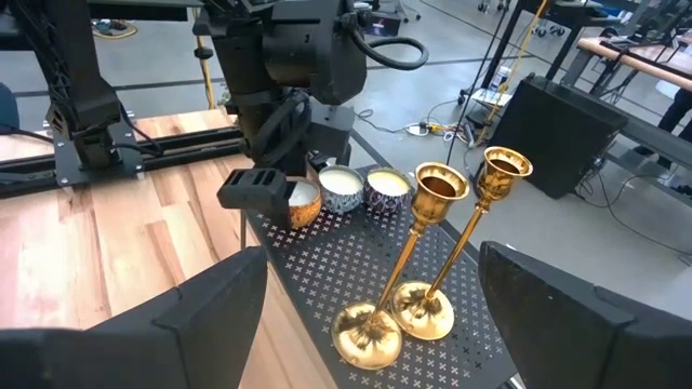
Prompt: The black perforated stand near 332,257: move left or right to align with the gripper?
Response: Right.

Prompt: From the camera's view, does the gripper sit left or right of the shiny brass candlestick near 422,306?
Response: Left.

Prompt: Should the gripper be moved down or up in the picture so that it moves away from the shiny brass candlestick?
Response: Up.

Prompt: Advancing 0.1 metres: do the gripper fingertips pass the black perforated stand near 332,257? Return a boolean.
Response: False

